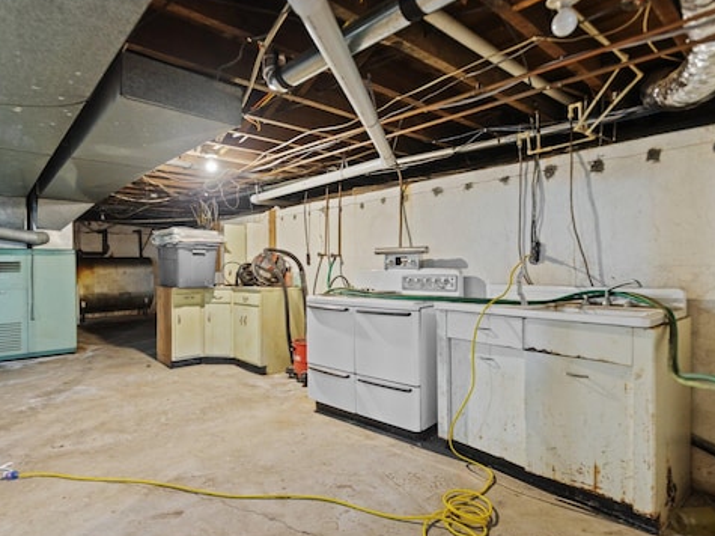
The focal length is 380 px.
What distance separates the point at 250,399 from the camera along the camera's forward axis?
3.37m

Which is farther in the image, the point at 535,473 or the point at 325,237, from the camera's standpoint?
the point at 325,237

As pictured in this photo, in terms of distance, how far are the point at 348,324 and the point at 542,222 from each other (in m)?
1.57

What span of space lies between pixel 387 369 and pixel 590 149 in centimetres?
196

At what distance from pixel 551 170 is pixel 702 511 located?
2052 millimetres

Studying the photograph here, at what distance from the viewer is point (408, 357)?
2549 mm

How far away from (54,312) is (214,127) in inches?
165

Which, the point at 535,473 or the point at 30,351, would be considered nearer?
the point at 535,473

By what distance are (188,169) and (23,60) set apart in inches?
99.5

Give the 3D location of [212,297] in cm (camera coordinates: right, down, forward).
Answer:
(-178, 36, 459)

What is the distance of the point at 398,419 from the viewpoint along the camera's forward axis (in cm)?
259

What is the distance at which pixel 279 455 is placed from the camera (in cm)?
236

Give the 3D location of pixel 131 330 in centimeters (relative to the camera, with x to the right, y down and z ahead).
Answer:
(-425, 118, 694)

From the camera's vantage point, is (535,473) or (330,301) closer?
(535,473)

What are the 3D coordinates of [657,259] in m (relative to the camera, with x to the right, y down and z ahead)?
(1.74, -0.05, 2.35)

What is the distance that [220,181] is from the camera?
4742 mm

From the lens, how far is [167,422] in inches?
112

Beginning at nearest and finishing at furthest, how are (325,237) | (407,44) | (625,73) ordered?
(407,44) < (625,73) < (325,237)

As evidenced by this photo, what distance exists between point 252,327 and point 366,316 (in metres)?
1.93

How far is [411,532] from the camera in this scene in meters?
1.70

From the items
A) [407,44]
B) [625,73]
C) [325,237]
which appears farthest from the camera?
[325,237]

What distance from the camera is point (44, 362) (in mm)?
4537

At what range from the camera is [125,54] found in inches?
77.1
